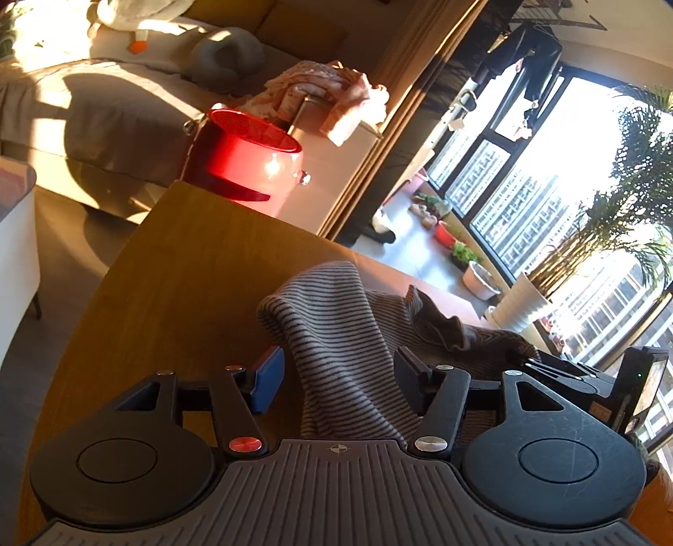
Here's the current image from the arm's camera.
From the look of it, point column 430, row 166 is 3885 millimeters from the camera.
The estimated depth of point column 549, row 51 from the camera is 1667 millimeters.
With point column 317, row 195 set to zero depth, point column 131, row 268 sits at -666 millimeters.
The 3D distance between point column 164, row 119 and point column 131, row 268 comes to 709 millimeters.
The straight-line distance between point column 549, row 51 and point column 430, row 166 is 2333 millimeters.
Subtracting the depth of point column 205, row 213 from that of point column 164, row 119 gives 363 millimeters.
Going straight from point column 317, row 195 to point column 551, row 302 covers 1667 millimeters.
